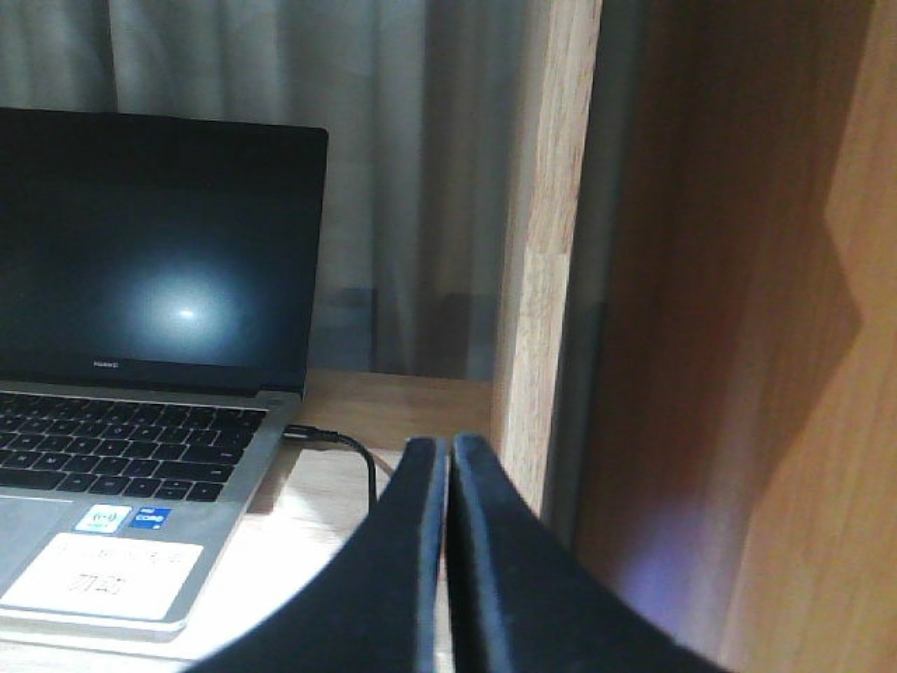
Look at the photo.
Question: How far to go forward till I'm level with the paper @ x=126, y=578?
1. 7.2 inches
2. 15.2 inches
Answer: 1. 7.2 inches

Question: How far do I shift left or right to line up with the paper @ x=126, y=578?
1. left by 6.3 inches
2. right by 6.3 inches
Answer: 1. left by 6.3 inches

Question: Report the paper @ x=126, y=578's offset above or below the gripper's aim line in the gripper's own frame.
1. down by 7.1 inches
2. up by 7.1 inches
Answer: 1. down by 7.1 inches

